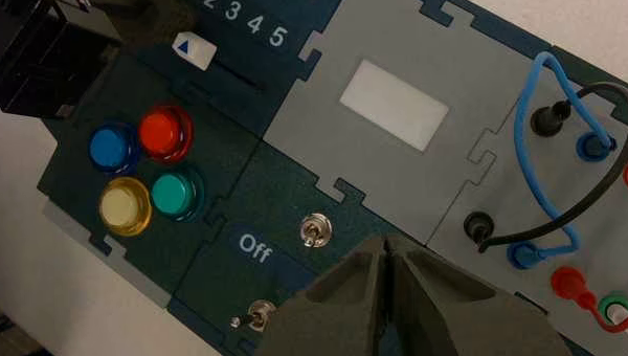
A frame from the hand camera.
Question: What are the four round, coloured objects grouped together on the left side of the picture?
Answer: Push buttons

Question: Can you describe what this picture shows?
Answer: A gripper is held over a dark green and grey panel fitted with coloured buttons, toggle switches, a slider and plugged-in cables.

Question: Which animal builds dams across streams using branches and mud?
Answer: The beaver

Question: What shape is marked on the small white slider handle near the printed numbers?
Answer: It is marked with a small blue triangle.

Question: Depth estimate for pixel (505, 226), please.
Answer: 19.5 cm

